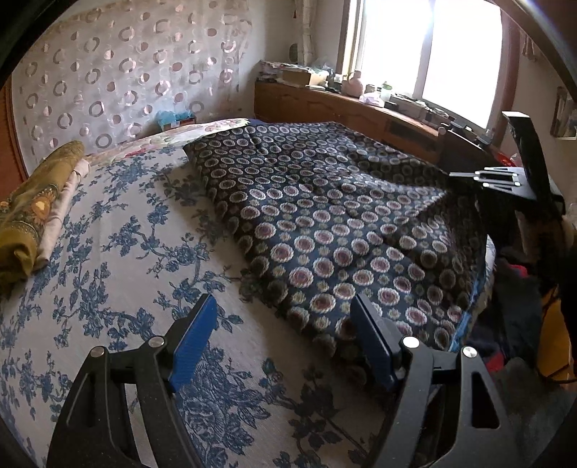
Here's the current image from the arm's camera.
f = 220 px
**Question:** Depth comparison between point 298,267 and point 384,365: which is farther? Use a full sentence.
**Answer:** Between point 298,267 and point 384,365, the object deeper in the scene is point 298,267.

**Question:** What distance is point 342,276 from the camera at? I need it in meters. Use a full sentence.
**Answer:** Measured from the camera, point 342,276 is 0.148 m away.

**Question:** How distant is point 240,361 from point 342,276? I need it in meters. Use a full sentence.
**Answer:** Point 240,361 lies at a distance from point 342,276 of about 0.087 m.

